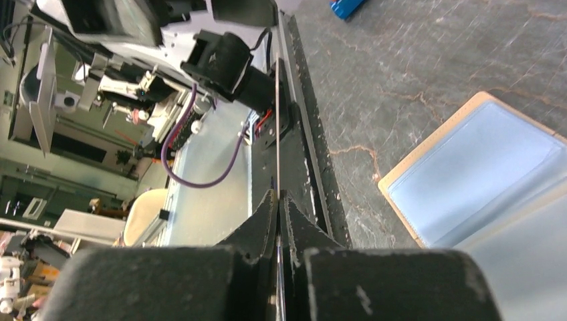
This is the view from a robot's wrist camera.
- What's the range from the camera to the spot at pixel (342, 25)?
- Approx. 16.4 inches
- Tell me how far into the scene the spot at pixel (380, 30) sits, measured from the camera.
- Approx. 13.3 inches
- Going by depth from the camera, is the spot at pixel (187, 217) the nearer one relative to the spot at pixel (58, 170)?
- Yes
